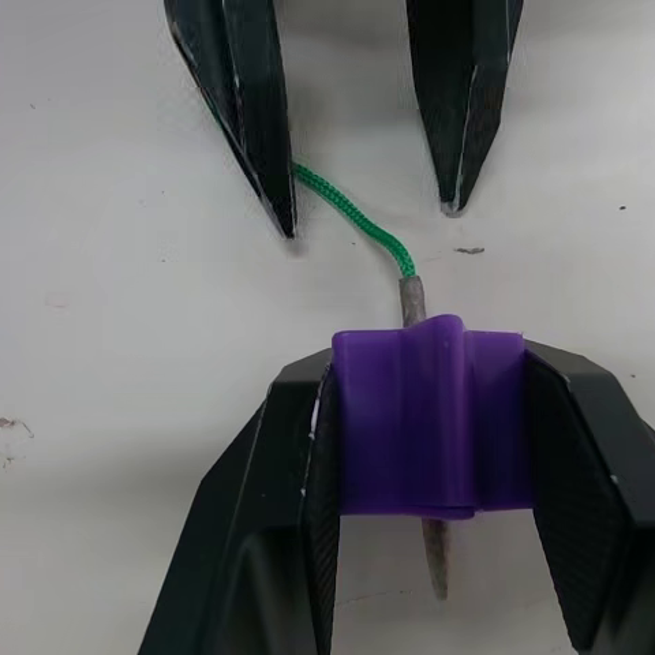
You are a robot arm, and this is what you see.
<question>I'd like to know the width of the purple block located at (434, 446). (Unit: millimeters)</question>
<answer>about 27 millimeters</answer>
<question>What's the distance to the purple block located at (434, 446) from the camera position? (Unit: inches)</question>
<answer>about 3.0 inches</answer>
